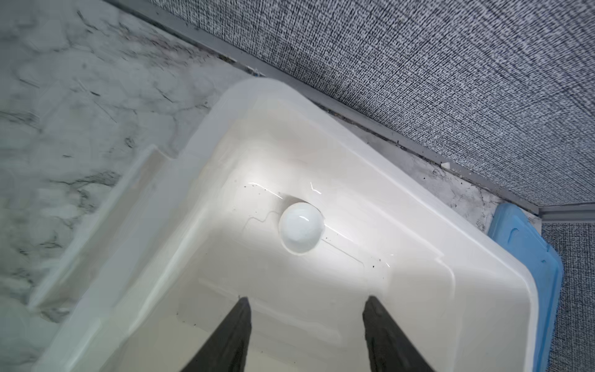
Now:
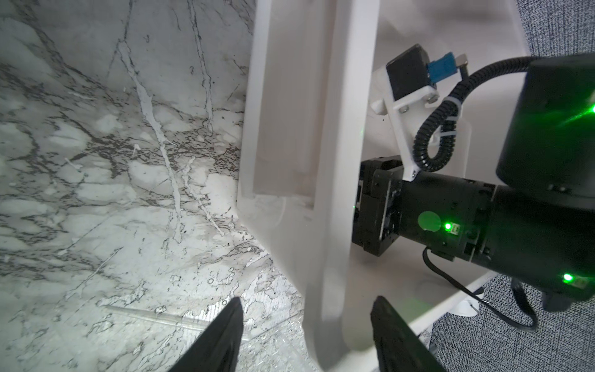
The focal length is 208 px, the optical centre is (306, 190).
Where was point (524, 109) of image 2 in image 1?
moved
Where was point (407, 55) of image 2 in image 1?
moved
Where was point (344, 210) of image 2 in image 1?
moved
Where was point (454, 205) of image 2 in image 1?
moved
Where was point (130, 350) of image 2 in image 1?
out of view
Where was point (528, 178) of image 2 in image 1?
moved
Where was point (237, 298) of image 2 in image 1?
moved
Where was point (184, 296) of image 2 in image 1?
out of view
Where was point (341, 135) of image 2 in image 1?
moved
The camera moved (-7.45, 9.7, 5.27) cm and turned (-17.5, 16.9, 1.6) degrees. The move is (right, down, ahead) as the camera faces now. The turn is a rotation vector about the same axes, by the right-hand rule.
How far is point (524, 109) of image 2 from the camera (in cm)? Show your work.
Same point in image 1: it moved, so can't triangulate
Estimated depth ≈ 10.4 cm
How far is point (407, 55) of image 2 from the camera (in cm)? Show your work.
Same point in image 1: it moved, so can't triangulate
Estimated depth ≈ 15.8 cm
